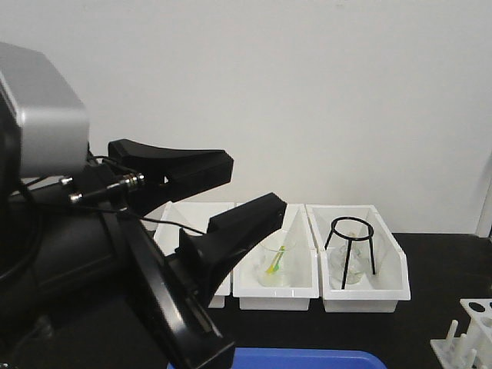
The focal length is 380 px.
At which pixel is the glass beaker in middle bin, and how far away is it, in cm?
(276, 274), 80.5 cm
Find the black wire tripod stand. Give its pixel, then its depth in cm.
(332, 225), 85.8 cm
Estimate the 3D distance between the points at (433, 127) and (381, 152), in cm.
12.2
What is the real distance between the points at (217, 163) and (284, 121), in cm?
62.3
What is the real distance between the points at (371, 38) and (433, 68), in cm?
14.9
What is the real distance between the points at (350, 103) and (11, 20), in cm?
72.3
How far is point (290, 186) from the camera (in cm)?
90.8
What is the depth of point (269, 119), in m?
0.84
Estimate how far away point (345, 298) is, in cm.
68.2
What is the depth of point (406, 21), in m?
0.76
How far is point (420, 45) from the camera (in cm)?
77.6
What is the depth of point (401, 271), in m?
0.69
